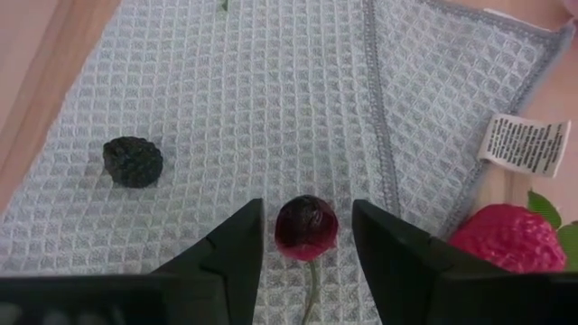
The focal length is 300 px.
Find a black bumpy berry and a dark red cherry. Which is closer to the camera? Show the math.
Black bumpy berry: at (133, 162), depth: about 12.2 cm
Dark red cherry: at (307, 227), depth: about 10.1 cm
Depths: 10.1 < 12.2
Answer: dark red cherry
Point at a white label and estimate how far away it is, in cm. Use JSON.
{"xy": [525, 143], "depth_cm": 12.4}
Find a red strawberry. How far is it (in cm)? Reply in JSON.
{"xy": [511, 238], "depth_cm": 9.8}
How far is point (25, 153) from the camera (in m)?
0.15
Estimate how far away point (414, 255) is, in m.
0.07
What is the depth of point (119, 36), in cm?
15.5
